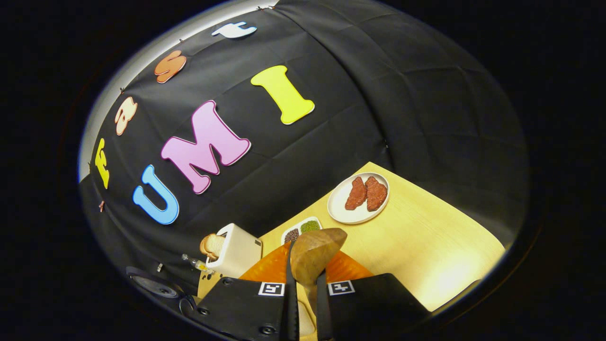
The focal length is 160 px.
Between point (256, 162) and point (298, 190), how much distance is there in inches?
8.88

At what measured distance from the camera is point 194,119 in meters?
0.455

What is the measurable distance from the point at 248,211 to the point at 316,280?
61.0 cm

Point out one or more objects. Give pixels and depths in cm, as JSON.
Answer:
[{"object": "spoon", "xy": [315, 256], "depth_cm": 7.4}]

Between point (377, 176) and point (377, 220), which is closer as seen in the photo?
point (377, 220)

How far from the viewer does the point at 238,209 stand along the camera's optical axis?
605mm

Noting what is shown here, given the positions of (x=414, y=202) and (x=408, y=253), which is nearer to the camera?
(x=408, y=253)

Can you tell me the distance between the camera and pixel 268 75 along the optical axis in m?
0.507

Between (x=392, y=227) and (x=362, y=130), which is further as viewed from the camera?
(x=362, y=130)

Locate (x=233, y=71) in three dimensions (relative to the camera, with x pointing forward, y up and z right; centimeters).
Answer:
(45.6, 50.9, -31.0)

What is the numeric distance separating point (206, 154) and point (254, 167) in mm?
215

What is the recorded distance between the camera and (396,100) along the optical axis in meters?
0.535

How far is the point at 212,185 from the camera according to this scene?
0.549m

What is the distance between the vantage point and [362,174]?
486 millimetres

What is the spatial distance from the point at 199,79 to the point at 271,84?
0.345 metres

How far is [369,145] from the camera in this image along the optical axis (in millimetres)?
722

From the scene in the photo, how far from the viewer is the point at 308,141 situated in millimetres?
623

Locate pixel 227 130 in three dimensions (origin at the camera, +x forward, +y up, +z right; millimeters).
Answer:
(513, 196, -303)
